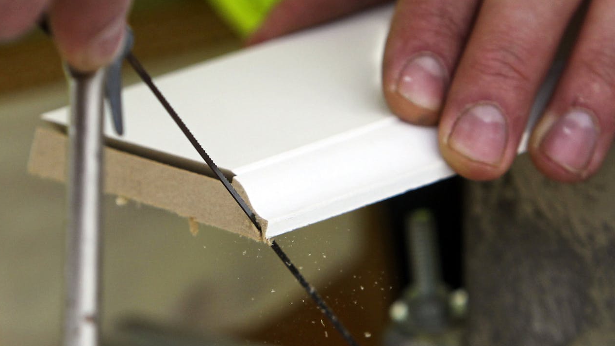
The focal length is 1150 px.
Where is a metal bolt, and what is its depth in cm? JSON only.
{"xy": [423, 253], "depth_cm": 34.6}
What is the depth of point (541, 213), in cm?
27.0
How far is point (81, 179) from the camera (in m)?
0.216
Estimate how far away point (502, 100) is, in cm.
23.4
